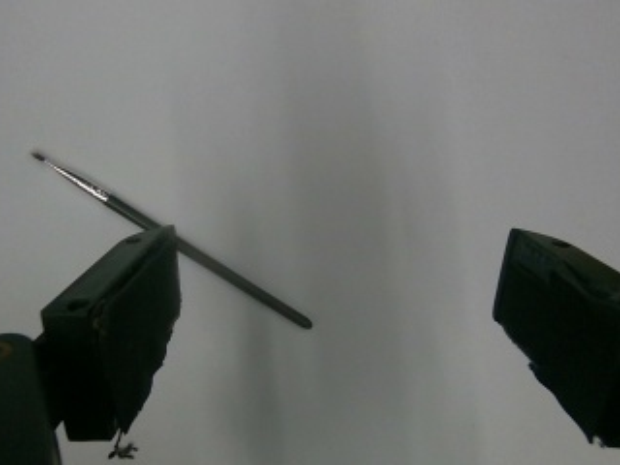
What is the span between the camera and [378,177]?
0.230 m

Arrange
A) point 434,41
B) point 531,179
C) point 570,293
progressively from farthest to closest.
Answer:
point 531,179 > point 434,41 > point 570,293

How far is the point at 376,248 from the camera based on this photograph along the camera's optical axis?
22.9 cm

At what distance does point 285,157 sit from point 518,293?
0.146m

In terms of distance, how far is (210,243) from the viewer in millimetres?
202

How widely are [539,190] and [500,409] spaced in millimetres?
135

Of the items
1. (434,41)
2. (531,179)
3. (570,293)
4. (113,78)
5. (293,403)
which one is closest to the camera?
(570,293)

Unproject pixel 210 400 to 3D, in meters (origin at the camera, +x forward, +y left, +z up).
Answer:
(0.201, 0.048, -0.081)

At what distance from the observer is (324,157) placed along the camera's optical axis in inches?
8.65

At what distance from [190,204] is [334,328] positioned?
0.317 feet

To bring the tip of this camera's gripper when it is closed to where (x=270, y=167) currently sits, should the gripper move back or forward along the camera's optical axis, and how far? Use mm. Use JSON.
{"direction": "forward", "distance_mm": 98}

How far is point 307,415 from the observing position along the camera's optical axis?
8.50 inches

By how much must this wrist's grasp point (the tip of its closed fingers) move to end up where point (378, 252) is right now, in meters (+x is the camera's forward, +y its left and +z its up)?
(0.117, -0.032, -0.005)

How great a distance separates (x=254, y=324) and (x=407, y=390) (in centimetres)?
9.5

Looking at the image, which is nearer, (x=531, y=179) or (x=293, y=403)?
(x=293, y=403)

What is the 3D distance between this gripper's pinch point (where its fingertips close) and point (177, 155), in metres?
0.116

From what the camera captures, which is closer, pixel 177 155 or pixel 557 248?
pixel 557 248

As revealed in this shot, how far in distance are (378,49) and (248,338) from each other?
0.168 m

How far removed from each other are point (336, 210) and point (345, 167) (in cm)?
2.3

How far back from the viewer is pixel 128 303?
2.79 inches

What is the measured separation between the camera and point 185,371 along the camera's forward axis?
0.197 meters

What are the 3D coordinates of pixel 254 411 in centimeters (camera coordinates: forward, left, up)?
(20.8, 2.7, -8.9)

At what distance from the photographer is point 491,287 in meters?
0.252

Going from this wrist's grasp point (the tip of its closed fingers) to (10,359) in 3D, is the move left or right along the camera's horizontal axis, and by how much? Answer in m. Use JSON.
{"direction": "left", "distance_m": 0.049}

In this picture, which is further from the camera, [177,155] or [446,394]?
[446,394]

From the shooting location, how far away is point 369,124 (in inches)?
8.97

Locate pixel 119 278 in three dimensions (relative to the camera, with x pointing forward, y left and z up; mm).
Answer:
(70, 32, -8)
